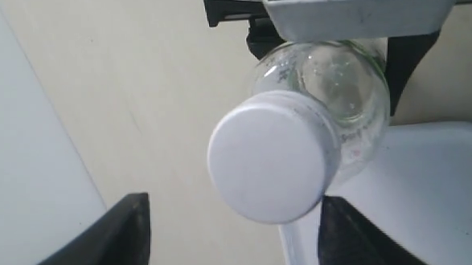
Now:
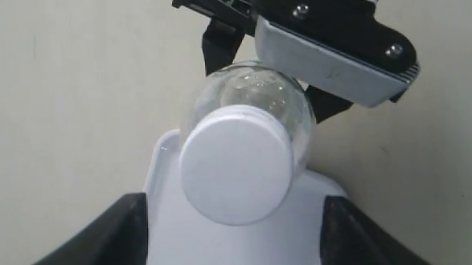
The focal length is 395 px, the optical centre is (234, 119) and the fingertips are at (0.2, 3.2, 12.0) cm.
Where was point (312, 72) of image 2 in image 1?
[342, 26]
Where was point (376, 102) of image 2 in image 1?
[437, 22]
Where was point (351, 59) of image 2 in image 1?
out of view
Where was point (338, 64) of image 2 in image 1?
[361, 4]
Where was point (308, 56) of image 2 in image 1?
[325, 12]
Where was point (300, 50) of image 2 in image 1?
[313, 10]
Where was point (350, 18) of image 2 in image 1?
out of view
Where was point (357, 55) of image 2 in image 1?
out of view
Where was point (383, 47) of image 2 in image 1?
out of view
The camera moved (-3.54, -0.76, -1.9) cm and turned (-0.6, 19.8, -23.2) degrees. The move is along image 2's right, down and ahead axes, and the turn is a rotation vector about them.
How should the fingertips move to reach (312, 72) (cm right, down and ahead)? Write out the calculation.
Same point in image 1: (342, 26)
Lens distortion: small
Corrected for the turn = (342, 26) rotated by (0.6, -19.8, 23.2) degrees = (234, 47)
Disparity in x = 234 - 312 = -78 px
Pixels from centre = 234 - 234 = 0 px
Depth = (focal length · move right - pixels from centre · move ahead) / disparity = (395 · (-3.54) - 0 · (-1.9)) / (-78) = (-1398.3 - 0) / (-78) = -1398.3 / (-78) = 17.9 cm
Right of the camera = (x - centre x) · depth / focal length = (312 - 234) · 17.9 / 395 = 3.5 cm
Down from the camera = (y - centre y) · depth / focal length = (72 - 119) · 17.9 / 395 = -2.1 cm
Offset = (right, down, depth) - fingertips = (3.5, -2.1, 17.9) - (0.2, 3.2, 12.0) = (3.3, -5.3, 5.9) cm
Would closing now pinch that exact spot? no
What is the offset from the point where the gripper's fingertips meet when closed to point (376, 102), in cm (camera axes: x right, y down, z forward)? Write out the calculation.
Same point in image 1: (437, 22)
Lens distortion: small
Corrected for the turn = (437, 22) rotated by (0.6, -19.8, 23.2) degrees = (308, 82)
Disparity in x = 308 - 376 = -68 px
Pixels from centre = 308 - 234 = 74 px
Depth = (focal length · move right - pixels from centre · move ahead) / disparity = (395 · (-3.54) - 74 · (-1.9)) / (-68) = (-1398.3 - (-140.6)) / (-68) = -1257.7 / (-68) = 18.5 cm
Right of the camera = (x - centre x) · depth / focal length = (376 - 234) · 18.5 / 395 = 6.7 cm
Down from the camera = (y - centre y) · depth / focal length = (102 - 119) · 18.5 / 395 = -0.8 cm
Offset = (right, down, depth) - fingertips = (6.7, -0.8, 18.5) - (0.2, 3.2, 12.0) = (6.5, -4.0, 6.5) cm
Would closing now pinch that exact spot? no
